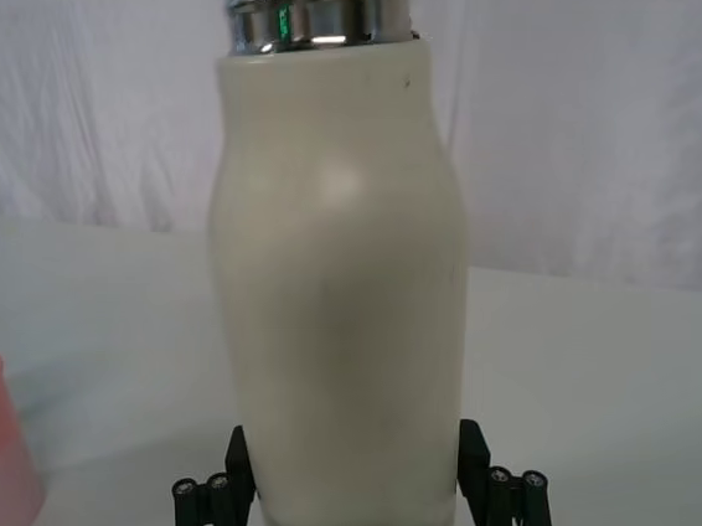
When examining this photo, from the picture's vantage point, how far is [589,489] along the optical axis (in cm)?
23.8

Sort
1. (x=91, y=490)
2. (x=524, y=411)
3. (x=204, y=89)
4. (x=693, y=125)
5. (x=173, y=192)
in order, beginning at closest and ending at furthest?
(x=91, y=490), (x=524, y=411), (x=693, y=125), (x=204, y=89), (x=173, y=192)

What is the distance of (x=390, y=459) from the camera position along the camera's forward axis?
0.421 ft

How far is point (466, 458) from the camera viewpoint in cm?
15.0

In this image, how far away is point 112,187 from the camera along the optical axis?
0.713 metres

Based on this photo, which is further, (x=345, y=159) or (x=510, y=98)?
(x=510, y=98)

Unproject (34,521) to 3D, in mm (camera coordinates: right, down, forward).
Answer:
(-161, 131, 237)

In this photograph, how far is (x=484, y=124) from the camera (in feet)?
1.561

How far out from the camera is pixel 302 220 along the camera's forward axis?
102mm

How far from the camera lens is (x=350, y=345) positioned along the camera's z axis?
111 millimetres

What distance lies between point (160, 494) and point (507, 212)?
15.72 inches

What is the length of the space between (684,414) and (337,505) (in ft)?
0.810

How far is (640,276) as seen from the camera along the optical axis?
1.558 ft

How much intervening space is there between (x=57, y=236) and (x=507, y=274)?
60.4 centimetres

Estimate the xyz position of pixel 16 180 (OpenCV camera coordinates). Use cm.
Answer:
(-55.3, -13.7, 79.0)

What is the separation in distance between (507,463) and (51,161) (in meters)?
0.776

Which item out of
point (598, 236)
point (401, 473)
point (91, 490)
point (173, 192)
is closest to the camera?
point (401, 473)

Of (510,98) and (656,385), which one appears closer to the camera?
(656,385)

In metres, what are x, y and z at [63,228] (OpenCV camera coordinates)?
(-0.424, -0.051, 0.708)

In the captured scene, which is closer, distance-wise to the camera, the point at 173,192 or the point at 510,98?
the point at 510,98

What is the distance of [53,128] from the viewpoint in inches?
28.01

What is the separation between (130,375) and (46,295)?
0.700ft

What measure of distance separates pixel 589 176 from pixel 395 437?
0.414 m
